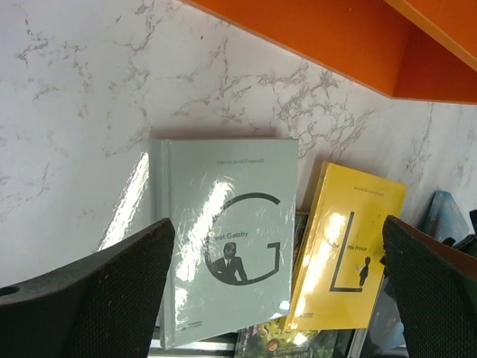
If the camera image is displayed rotated a half-turn, which side, left or right, would the light blue book at pixel (225,191) be on relative to the yellow book at pixel (340,272)? Format: JSON
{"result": "right"}
Sweeping across the picture rightward, which of the yellow book at pixel (340,272) or the light blue book at pixel (225,191) gets touched last? Format: JSON
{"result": "the yellow book"}
Ranked by vertical place in the image, with rank 1 nearest the top edge, which of the yellow book at pixel (340,272) or the light blue book at pixel (225,191) has the lower-numbered rank? Format: JSON
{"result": "the light blue book"}
Looking from the bottom of the picture upward, is the yellow book at pixel (340,272) seen later than the light blue book at pixel (225,191)? Format: JSON
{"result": "no"}
